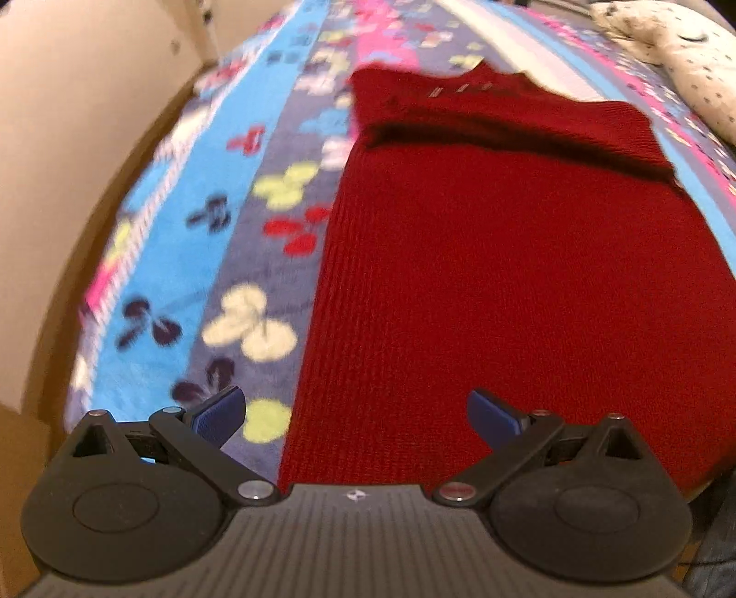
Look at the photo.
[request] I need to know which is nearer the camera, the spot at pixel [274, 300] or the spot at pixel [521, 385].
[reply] spot at pixel [521, 385]
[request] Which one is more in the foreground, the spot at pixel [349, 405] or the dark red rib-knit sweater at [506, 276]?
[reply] spot at pixel [349, 405]
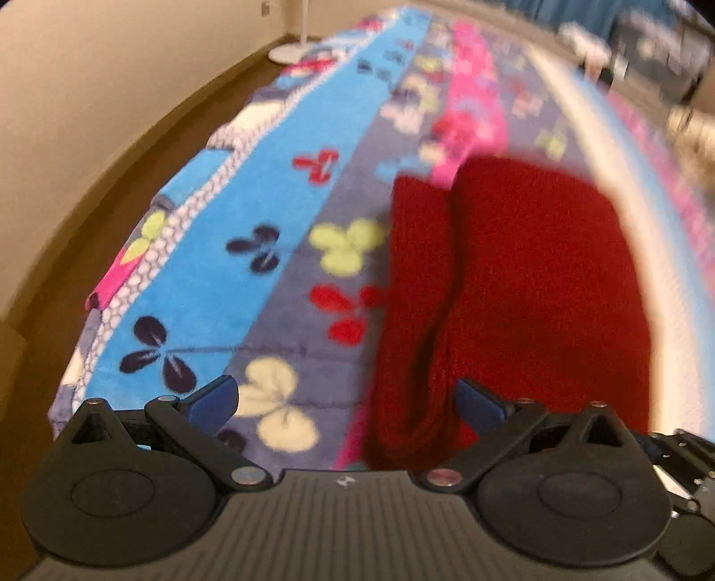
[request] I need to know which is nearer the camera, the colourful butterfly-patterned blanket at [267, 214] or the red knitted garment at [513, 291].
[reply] red knitted garment
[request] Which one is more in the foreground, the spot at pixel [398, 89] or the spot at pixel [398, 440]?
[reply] spot at pixel [398, 440]
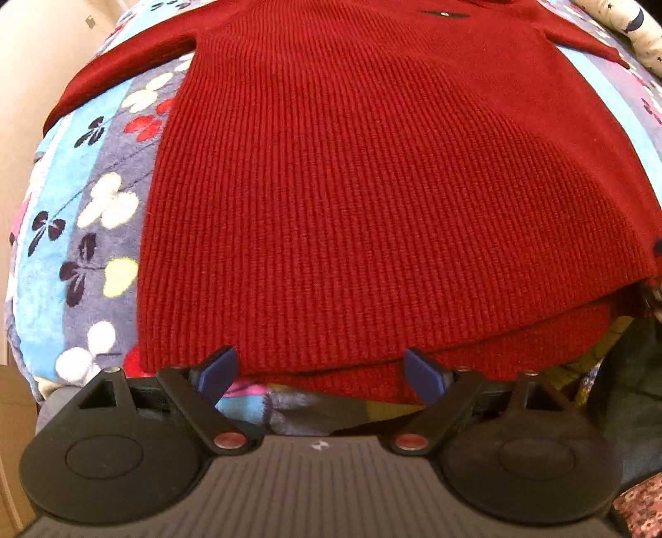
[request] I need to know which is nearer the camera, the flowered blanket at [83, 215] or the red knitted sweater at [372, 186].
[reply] red knitted sweater
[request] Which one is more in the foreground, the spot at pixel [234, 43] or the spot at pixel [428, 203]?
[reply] spot at pixel [428, 203]
